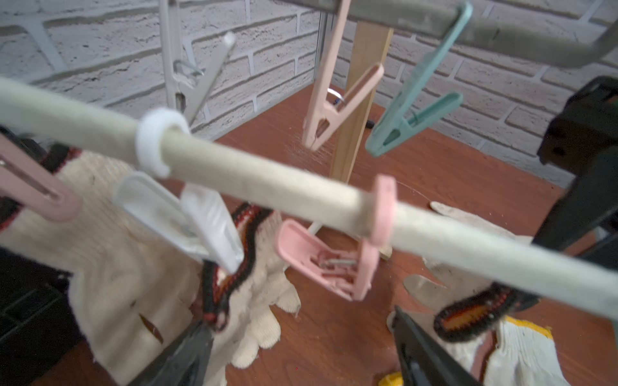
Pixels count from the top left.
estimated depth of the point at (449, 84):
21.0 in.
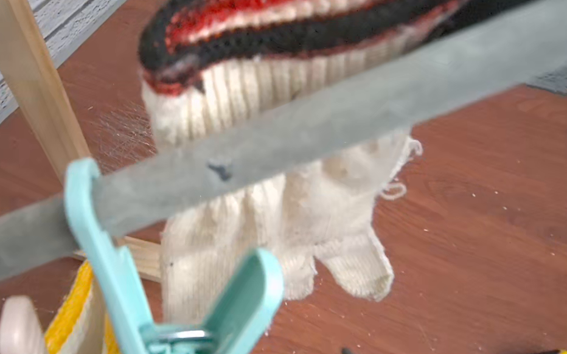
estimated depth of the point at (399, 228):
17.4 in.
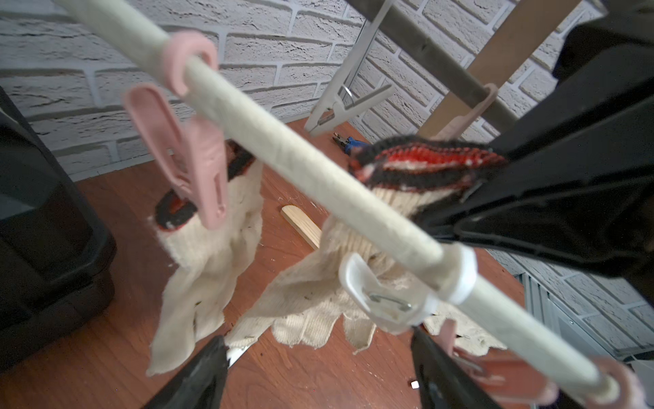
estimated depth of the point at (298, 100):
23.3 in.
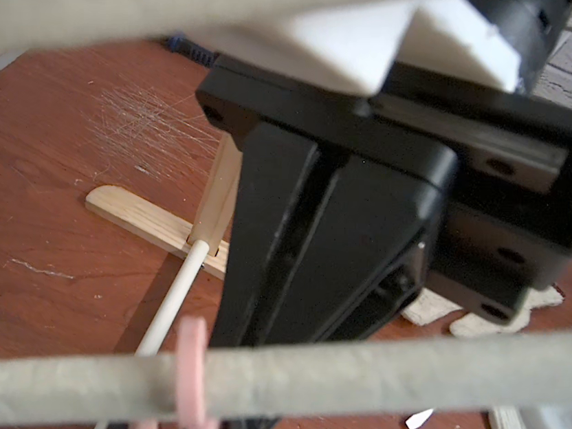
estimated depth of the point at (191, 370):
2.9 in.
